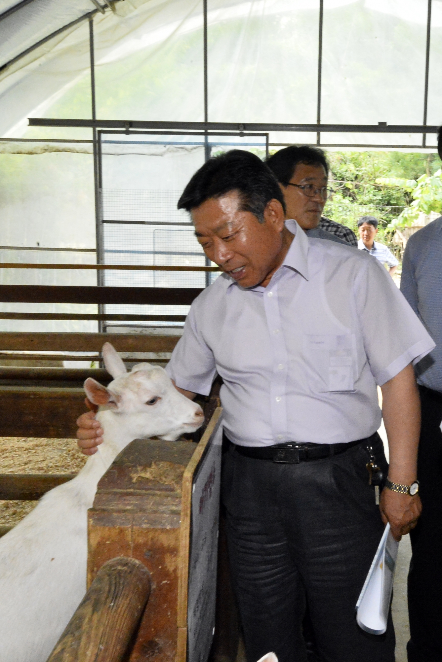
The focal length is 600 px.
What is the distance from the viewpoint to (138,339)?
9.06 feet

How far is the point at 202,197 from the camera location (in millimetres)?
1490

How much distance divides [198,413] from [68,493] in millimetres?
440

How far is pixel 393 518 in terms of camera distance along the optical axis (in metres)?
1.54

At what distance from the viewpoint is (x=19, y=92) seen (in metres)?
7.39

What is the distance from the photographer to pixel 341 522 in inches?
60.7

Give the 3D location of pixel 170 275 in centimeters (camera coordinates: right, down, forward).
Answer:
(-63, -69, 743)

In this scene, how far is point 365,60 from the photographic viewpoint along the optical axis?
736 centimetres

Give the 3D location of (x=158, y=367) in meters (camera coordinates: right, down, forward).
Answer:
(-0.20, 0.12, 1.93)

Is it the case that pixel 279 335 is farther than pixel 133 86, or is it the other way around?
pixel 133 86

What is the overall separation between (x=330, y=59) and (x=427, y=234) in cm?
625

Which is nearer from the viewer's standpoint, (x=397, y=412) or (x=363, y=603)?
(x=363, y=603)

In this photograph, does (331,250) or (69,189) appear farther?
(69,189)

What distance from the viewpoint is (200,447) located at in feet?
2.66

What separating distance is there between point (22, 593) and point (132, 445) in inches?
31.5

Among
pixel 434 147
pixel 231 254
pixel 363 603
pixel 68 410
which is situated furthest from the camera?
pixel 434 147

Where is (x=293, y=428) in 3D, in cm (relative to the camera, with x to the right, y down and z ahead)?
(18, 25, 152)

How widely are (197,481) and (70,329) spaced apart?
7219mm

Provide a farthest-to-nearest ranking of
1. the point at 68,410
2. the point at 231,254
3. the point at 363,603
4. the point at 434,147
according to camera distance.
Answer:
the point at 434,147, the point at 68,410, the point at 231,254, the point at 363,603

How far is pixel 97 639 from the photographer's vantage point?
2.00 feet

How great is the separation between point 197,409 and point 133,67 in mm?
6690

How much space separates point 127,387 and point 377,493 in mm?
821

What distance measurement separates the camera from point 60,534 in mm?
1570
